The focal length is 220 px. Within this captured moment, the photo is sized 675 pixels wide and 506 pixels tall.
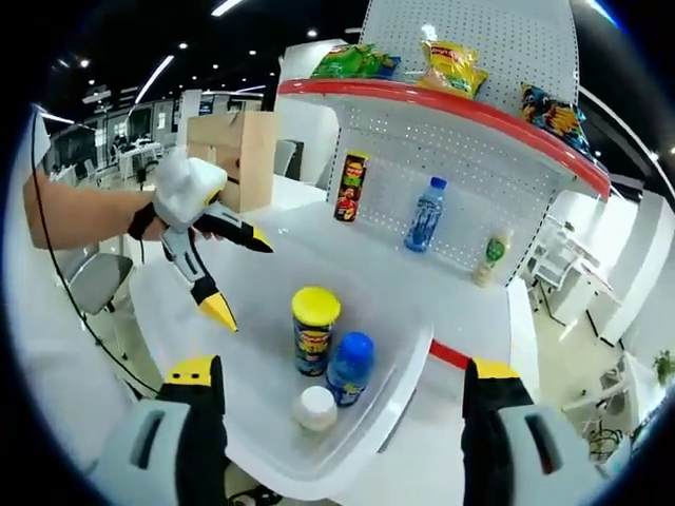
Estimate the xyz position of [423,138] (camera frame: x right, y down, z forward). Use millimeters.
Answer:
(216, -330, 552)

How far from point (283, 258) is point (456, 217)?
483 millimetres

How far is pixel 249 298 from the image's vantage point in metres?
0.492

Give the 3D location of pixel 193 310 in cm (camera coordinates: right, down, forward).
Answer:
(-31.9, 11.8, 36.8)

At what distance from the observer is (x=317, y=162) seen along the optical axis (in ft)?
9.589

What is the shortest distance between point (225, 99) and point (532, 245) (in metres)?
7.010

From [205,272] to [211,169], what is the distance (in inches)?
4.40

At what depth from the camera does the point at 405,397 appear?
19.1 cm

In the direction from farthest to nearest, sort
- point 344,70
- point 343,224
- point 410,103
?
point 343,224 → point 344,70 → point 410,103

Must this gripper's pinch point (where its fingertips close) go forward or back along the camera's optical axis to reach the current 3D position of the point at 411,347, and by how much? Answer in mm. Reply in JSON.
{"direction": "forward", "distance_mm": 139}

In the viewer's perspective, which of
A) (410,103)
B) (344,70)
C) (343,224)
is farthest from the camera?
(343,224)

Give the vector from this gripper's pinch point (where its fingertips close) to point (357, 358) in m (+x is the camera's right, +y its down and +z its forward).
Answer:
(0.000, 0.077, 0.129)

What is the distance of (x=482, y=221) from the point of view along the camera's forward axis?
547 millimetres

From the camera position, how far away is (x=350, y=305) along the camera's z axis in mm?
361

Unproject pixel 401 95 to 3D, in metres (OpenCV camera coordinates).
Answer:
(0.085, -0.253, 0.283)

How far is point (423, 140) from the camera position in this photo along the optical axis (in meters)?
0.554

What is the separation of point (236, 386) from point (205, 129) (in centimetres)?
125.0

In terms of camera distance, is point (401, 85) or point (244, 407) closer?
point (401, 85)

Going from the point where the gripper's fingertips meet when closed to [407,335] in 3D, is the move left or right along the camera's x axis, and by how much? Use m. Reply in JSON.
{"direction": "right", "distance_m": 0.076}

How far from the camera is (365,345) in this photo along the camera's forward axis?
264mm

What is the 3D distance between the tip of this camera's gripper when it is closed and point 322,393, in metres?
0.158

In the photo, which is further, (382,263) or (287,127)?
(287,127)

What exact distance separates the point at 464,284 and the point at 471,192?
0.254m

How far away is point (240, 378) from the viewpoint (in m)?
0.362

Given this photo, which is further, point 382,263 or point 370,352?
point 382,263

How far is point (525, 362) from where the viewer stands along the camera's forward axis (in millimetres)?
484

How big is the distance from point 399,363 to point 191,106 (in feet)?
25.646
